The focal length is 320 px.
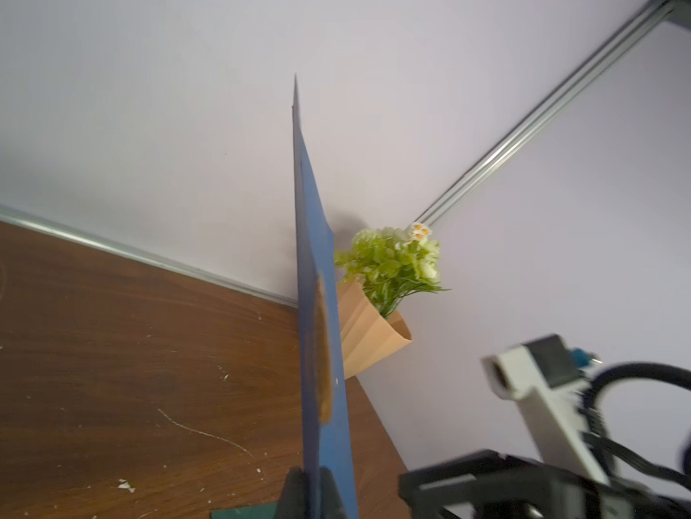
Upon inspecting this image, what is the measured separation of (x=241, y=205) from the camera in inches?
21.38

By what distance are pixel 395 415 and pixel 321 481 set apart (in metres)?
0.753

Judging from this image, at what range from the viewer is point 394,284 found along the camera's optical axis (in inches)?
25.71

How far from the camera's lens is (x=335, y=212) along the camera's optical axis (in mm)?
690

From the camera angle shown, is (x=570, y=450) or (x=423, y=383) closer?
(x=570, y=450)

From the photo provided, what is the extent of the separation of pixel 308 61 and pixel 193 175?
8.55 inches

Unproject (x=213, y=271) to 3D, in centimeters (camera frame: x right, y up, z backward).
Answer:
(-25.8, -2.3, -60.0)

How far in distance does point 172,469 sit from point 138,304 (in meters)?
0.211

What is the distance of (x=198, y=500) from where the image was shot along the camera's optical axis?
0.303 metres

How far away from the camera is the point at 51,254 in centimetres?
36.0

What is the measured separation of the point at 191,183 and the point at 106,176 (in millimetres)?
109

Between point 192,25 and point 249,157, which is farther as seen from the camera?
point 249,157

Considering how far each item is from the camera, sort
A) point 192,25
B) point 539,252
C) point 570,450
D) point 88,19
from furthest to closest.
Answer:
1. point 539,252
2. point 192,25
3. point 88,19
4. point 570,450

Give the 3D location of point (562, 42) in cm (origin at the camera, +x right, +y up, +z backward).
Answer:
(40.8, 38.7, -72.3)

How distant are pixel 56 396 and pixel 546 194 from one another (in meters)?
0.894

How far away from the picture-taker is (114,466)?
0.262m

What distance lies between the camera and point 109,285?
1.295ft

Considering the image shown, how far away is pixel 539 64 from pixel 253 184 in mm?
612

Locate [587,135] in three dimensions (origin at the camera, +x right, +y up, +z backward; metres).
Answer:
(0.493, 0.235, -0.768)

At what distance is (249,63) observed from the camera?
1.359 feet

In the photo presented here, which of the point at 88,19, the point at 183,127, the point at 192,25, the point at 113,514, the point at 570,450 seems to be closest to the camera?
the point at 570,450

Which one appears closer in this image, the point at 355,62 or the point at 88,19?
the point at 88,19

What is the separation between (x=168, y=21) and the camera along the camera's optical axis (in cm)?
34.3
